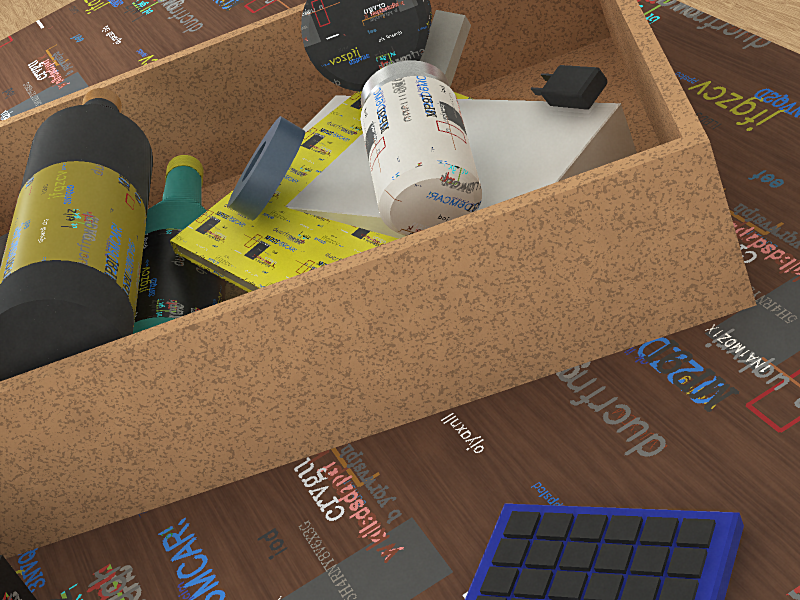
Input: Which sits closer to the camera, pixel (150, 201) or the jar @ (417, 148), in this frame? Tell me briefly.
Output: Going with the jar @ (417, 148).
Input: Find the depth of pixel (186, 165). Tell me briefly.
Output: That's 1.149 m.
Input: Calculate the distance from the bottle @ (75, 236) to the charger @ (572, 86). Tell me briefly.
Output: Roughly 0.333 m.
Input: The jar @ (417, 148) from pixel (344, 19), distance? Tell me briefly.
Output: They're about 0.158 m apart.
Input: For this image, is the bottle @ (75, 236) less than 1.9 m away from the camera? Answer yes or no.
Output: yes
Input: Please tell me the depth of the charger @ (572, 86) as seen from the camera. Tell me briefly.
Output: The charger @ (572, 86) sits about 0.935 m away.
